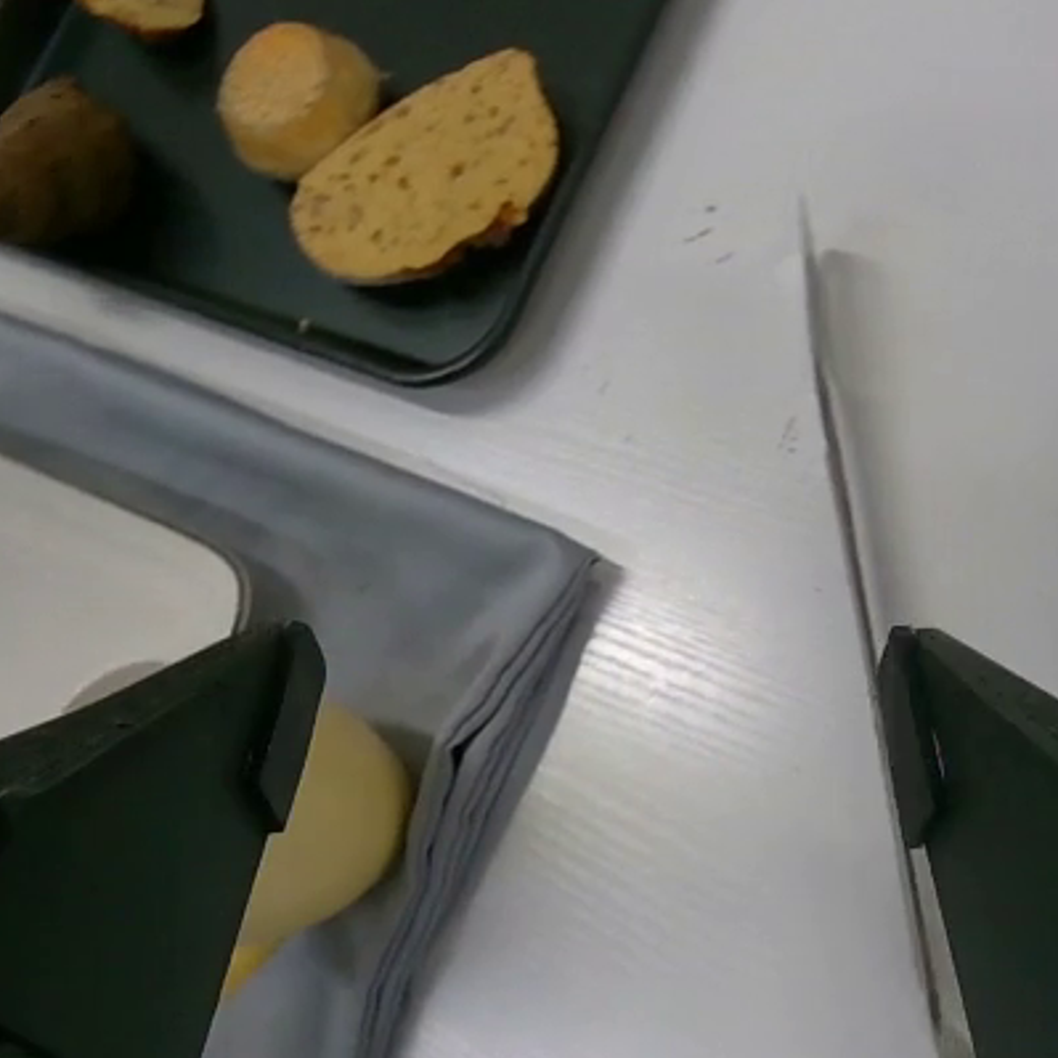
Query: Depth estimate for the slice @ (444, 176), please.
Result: about 39.5 cm
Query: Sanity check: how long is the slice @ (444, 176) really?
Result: about 10.9 cm
